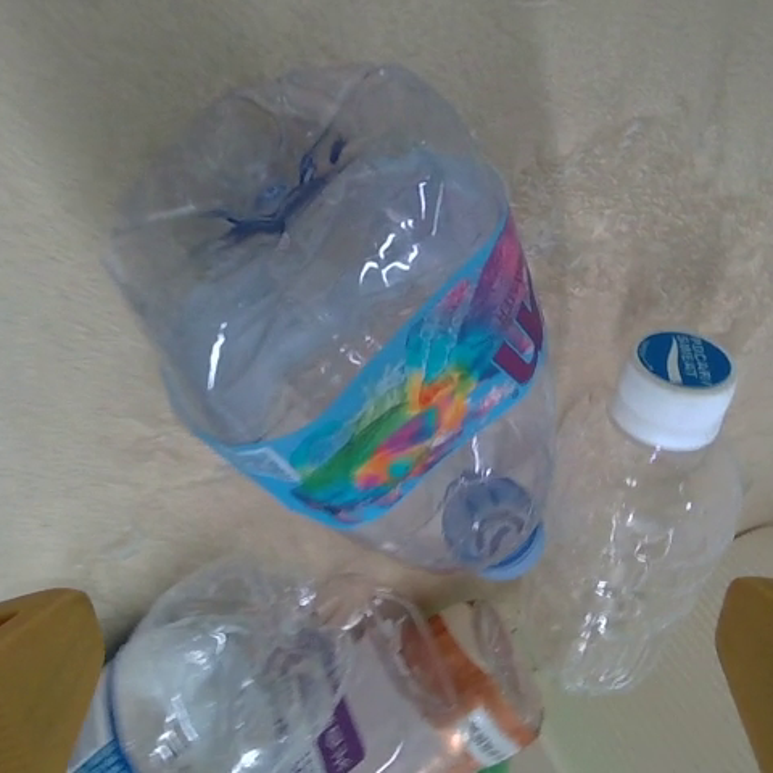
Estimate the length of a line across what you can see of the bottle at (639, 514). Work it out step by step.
Real span: about 5.6 cm
Edges: (555, 494), (731, 537)
Span in the image = sqrt((731 - 555)^2 + (537 - 494)^2) = 181 px
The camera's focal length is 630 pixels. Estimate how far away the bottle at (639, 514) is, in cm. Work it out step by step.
Distance from the camera = focal length * real span / span in the image = 630 * 5.6 / 181 = 19.5 cm
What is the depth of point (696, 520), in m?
0.193
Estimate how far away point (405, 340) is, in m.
0.100
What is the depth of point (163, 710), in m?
0.164
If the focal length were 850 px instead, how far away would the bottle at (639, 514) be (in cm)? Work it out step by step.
Distance from the camera = focal length * real span / span in the image = 850 * 5.6 / 181 = 26.3 cm
